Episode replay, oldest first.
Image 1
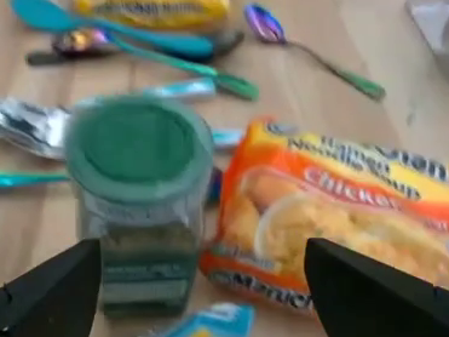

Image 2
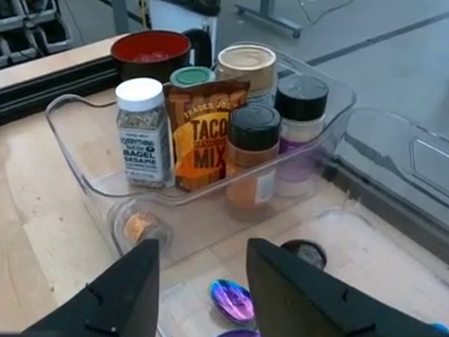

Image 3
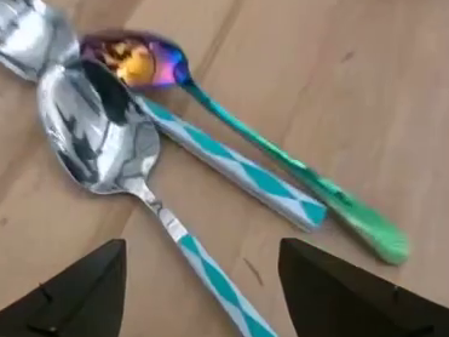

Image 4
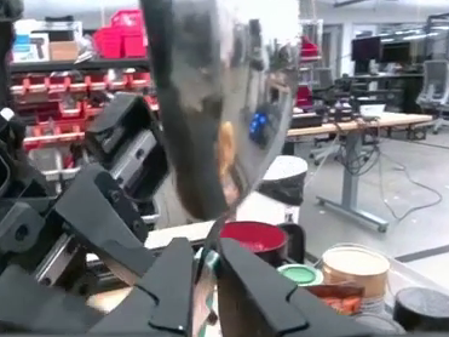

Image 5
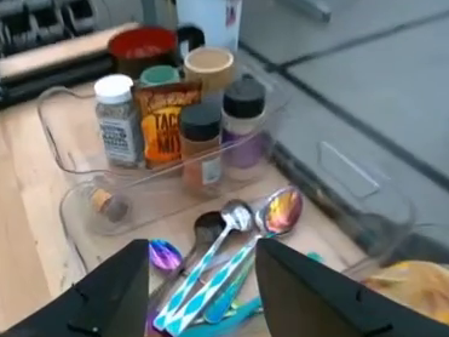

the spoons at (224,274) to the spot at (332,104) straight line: 1.889 metres
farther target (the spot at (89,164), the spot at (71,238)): The spot at (89,164)
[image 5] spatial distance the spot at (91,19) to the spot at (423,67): 1.883 metres
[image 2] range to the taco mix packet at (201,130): 0.365 metres
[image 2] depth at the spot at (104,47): 0.692 metres
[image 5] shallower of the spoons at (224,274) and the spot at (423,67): The spoons at (224,274)
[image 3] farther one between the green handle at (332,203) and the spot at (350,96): The spot at (350,96)
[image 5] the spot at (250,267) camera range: 0.397 metres
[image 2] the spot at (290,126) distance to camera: 0.360 metres
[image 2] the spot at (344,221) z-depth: 0.395 metres
